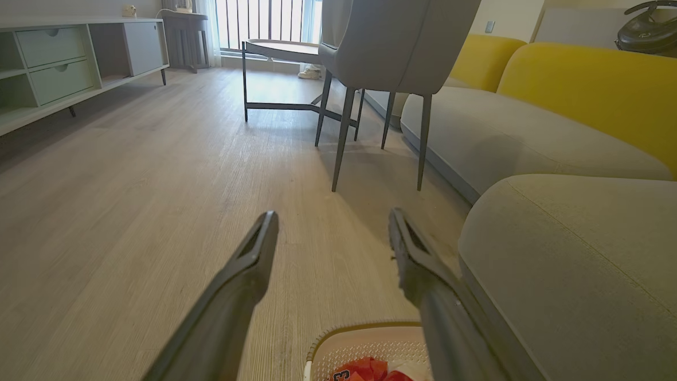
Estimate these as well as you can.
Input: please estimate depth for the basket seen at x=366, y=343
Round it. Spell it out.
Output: fifty centimetres
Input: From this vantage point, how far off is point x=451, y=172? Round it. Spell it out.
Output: one hundred twenty-five centimetres
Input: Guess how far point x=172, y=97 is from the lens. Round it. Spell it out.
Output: two hundred sixteen centimetres
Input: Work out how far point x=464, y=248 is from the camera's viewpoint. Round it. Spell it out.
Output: seventy-one centimetres
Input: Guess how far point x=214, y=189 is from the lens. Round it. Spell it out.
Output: one hundred eleven centimetres
